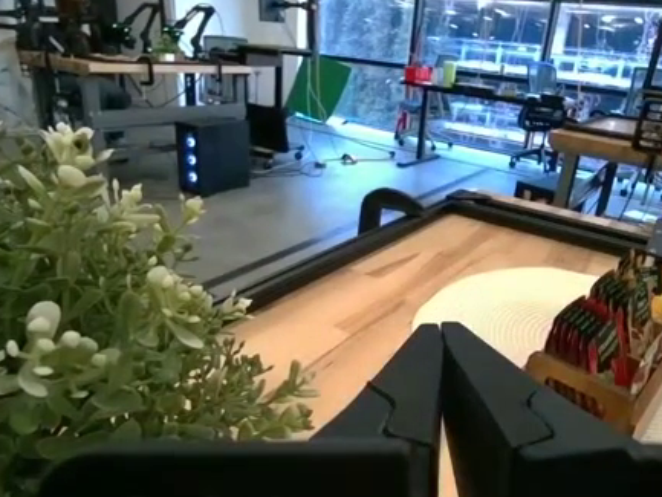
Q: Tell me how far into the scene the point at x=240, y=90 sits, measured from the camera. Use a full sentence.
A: The estimated depth of the point at x=240, y=90 from the camera is 3.80 m.
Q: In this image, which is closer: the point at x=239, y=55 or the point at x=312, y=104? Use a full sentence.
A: In this photo, of the point at x=239, y=55 and the point at x=312, y=104, the one closer to the camera is the point at x=239, y=55.
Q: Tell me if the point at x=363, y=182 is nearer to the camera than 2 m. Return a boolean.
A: False
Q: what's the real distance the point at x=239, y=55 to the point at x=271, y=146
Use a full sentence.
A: The point at x=239, y=55 and the point at x=271, y=146 are 0.69 m apart.
